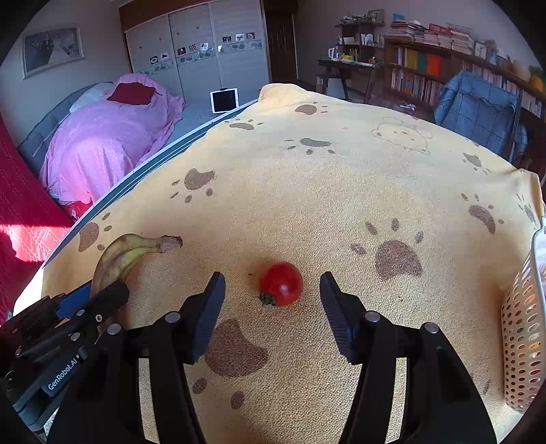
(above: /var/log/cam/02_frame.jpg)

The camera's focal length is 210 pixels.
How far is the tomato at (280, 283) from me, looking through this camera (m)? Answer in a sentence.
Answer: It's roughly 0.123 meters from the lens.
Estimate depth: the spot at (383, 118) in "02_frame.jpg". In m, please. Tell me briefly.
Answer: About 0.300 meters from the camera.
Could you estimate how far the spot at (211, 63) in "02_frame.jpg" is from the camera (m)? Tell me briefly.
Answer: 2.612 meters or so.
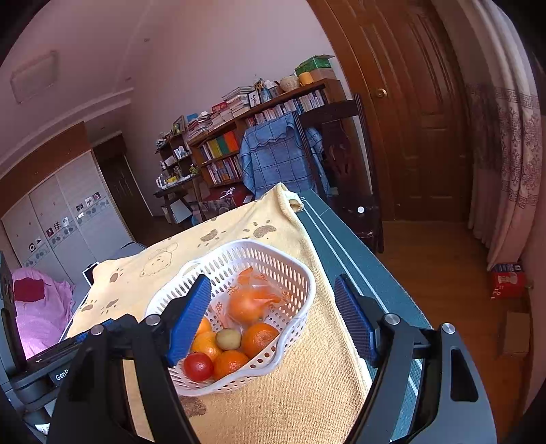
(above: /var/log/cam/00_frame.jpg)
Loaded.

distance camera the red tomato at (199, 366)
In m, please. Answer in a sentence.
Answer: The depth is 0.147 meters.
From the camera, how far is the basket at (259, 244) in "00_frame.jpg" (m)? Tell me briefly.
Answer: 0.237 meters.
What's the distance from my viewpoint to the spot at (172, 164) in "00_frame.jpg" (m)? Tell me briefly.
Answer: Roughly 2.671 meters.
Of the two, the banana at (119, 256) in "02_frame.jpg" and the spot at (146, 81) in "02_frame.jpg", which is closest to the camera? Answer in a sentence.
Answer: The banana at (119, 256) in "02_frame.jpg" is nearer the lens.
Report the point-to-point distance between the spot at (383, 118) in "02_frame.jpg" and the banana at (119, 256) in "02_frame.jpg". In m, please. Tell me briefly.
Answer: ~0.414 meters
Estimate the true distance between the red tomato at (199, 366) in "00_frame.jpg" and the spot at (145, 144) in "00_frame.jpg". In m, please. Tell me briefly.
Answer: Close to 4.207 meters.
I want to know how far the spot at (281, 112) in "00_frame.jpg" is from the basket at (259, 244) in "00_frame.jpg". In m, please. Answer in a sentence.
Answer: It's about 1.347 meters.
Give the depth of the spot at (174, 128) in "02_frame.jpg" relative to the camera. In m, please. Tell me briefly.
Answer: Roughly 1.416 meters.
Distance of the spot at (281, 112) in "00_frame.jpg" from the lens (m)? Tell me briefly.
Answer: Somewhere near 1.319 meters.
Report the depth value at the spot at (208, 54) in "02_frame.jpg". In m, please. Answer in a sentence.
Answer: It's 2.483 meters away.
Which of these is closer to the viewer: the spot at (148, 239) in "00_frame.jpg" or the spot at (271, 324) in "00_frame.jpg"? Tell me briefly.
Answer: The spot at (271, 324) in "00_frame.jpg", it seems.
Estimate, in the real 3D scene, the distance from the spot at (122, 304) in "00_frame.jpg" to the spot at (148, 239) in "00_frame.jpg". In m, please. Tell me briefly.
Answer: Somewhere around 3.547 meters.
